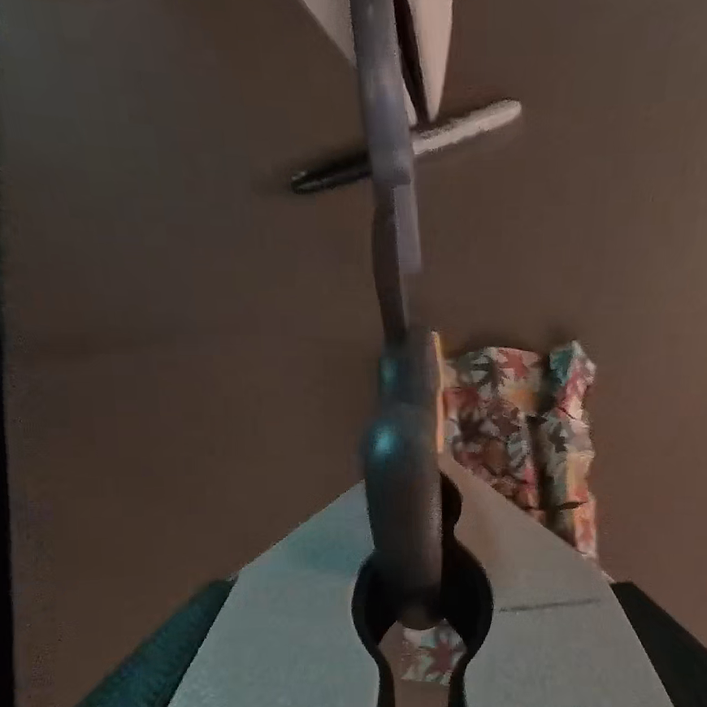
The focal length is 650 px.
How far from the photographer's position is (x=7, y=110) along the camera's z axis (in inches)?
15.70

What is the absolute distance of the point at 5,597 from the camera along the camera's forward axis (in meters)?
0.406

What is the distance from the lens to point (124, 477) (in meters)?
0.295

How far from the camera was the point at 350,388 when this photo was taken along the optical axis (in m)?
0.318

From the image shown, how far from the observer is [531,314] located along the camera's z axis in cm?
34.2

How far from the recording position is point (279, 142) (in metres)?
0.394

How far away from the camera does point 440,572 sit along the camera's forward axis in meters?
0.097
